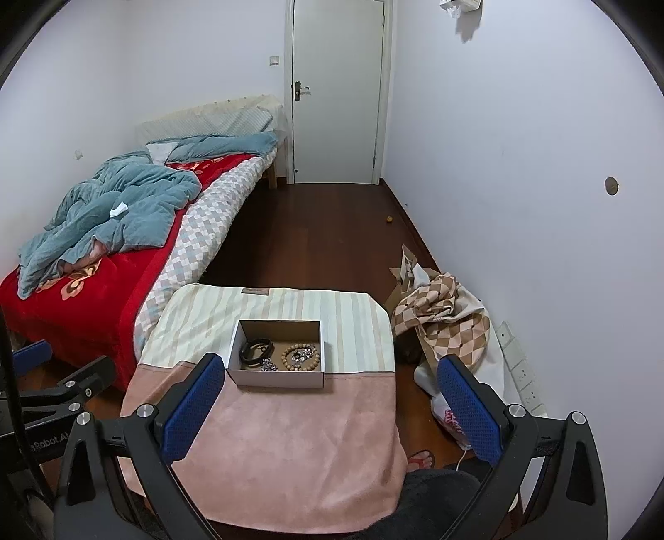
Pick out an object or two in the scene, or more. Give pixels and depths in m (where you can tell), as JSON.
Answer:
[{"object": "cloth-covered table", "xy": [282, 436], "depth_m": 0.393}, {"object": "small open cardboard box", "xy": [279, 379], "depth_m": 0.438}, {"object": "black band", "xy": [255, 347]}, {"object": "white door", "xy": [338, 92], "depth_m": 1.799}, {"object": "checked cloth bag", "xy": [439, 311], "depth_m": 0.869}, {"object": "wooden bead bracelet", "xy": [301, 356]}]

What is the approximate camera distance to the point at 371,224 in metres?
1.846

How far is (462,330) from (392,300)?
339mm

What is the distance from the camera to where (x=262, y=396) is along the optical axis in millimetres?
451

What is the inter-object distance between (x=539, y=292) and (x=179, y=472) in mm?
1019

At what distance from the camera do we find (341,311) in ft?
2.031

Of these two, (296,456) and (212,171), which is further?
(212,171)

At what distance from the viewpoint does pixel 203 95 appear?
1.639 meters

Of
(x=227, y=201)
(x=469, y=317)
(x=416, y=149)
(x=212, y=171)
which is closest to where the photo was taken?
(x=469, y=317)

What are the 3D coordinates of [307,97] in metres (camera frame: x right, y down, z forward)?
(-0.201, -1.627, 1.823)

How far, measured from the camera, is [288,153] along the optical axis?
7.172 feet

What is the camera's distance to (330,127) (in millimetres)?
2035

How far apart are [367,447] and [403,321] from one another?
527 millimetres

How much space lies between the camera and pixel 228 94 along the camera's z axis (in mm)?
1684

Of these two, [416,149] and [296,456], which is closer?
[296,456]

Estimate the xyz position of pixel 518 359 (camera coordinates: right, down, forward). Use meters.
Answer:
(0.641, 0.262, 0.670)

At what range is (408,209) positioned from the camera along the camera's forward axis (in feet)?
5.847

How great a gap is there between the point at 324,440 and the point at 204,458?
8.95 inches
